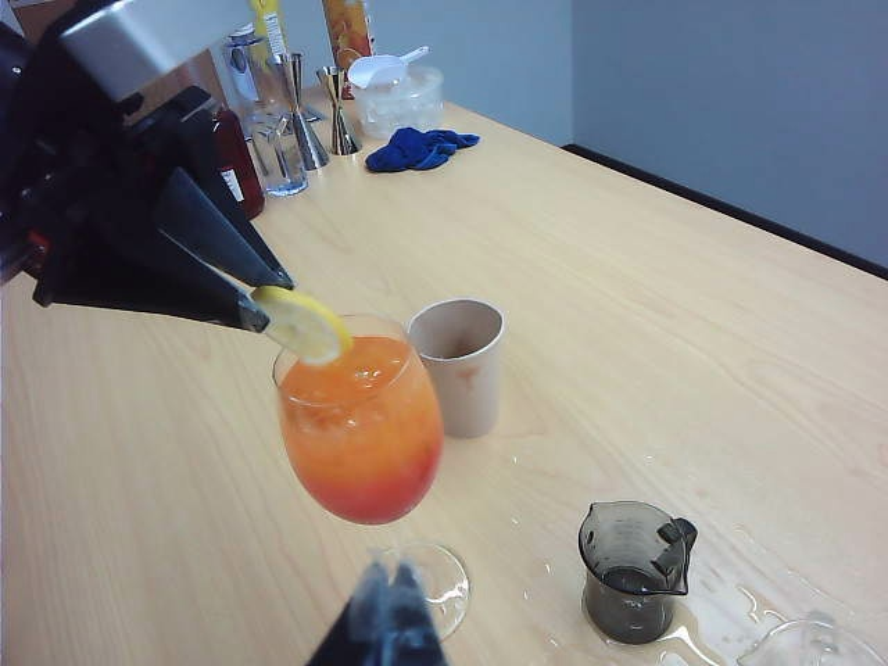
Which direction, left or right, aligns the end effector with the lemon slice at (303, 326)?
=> Going by the photo, left.
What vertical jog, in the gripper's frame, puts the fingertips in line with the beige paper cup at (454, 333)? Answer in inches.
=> You'd move 7.4 inches down.
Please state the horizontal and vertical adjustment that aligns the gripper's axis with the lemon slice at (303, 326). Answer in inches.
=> Move the gripper 2.5 inches left and 2.7 inches down.
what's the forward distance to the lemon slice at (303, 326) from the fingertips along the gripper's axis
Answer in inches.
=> 7.3 inches more.
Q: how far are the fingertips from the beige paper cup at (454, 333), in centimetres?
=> I'd put it at 41.9 centimetres.
